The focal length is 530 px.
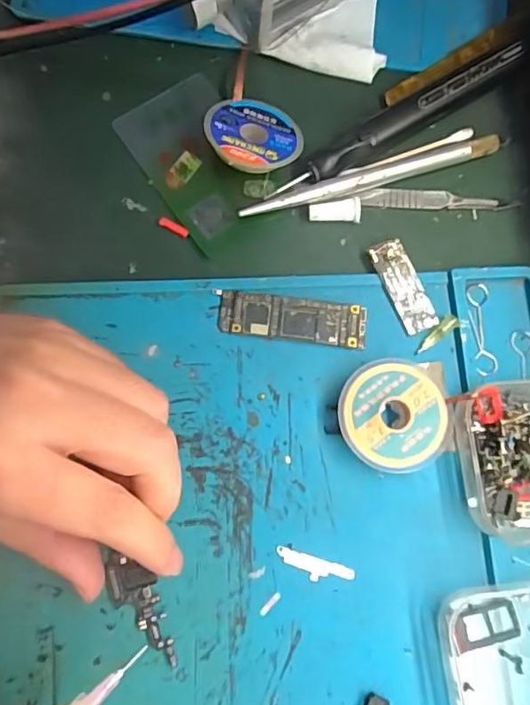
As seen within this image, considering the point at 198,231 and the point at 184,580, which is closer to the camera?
the point at 184,580

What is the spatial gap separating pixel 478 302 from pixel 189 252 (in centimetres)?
13.4

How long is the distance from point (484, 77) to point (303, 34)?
0.088m

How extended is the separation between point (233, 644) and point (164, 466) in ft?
0.273

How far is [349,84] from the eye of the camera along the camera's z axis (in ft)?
0.884

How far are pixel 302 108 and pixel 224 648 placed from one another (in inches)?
10.03

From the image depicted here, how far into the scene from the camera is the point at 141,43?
260mm

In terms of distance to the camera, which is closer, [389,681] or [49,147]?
[389,681]

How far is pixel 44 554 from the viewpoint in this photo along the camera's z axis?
0.188 m

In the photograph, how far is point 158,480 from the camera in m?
0.185

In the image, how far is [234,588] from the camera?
0.213 meters

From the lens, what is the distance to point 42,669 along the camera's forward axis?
0.651ft

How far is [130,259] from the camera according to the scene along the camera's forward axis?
0.239 meters

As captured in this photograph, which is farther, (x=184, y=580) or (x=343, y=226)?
(x=343, y=226)

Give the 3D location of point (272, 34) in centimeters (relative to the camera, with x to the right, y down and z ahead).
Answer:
(0.2, -15.3, 25.5)

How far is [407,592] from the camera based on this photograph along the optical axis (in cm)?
21.9

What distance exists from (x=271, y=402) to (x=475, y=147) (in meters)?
0.156

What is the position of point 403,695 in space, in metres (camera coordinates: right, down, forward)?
(0.052, 0.133, 0.210)

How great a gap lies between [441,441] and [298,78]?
0.188 meters

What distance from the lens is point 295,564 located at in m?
0.216

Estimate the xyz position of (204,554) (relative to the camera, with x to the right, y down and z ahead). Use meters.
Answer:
(-0.026, 0.082, 0.214)
